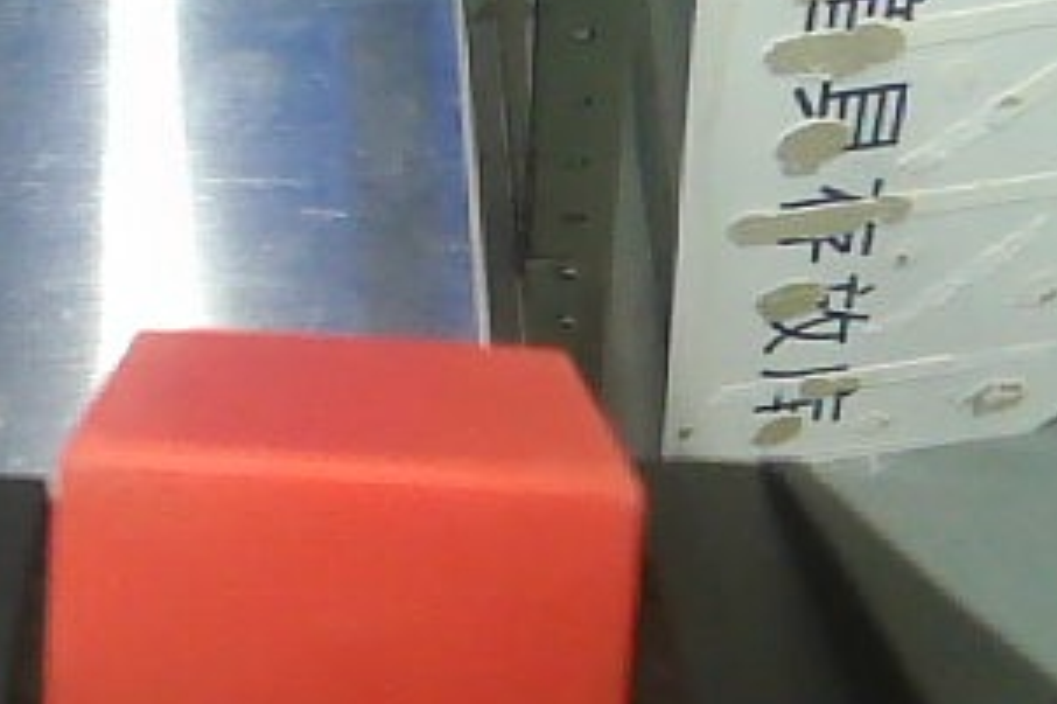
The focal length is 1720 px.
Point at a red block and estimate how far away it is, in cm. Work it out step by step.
Position in the image: (348, 558)
Endpoints: (46, 666), (623, 689)
Span in the image = √((623 − 46)² + (689 − 666)²) = 577 px
Actual span ≈ 3.1 cm
Depth = focal length × actual span / span in the image = 1720 × 3.1 / 577 = 9.2 cm
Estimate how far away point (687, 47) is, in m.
0.91
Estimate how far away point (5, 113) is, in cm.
39.1
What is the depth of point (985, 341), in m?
1.11
